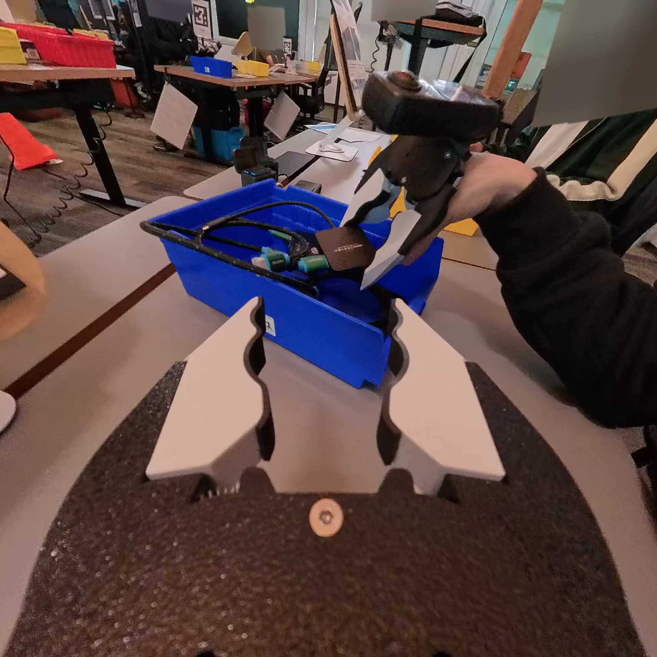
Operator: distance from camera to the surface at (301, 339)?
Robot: 29.1 centimeters
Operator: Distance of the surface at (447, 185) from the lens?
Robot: 24.2 centimeters
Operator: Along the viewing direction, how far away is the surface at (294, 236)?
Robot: 39.0 centimeters
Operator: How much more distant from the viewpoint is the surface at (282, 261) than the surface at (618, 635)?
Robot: 26.2 centimeters
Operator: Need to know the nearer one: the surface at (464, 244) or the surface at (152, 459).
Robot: the surface at (152, 459)
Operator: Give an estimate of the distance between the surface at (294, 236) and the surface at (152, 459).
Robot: 36.3 centimeters
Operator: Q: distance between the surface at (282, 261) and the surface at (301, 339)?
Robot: 8.9 centimeters
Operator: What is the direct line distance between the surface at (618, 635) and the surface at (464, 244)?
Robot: 65.4 centimeters
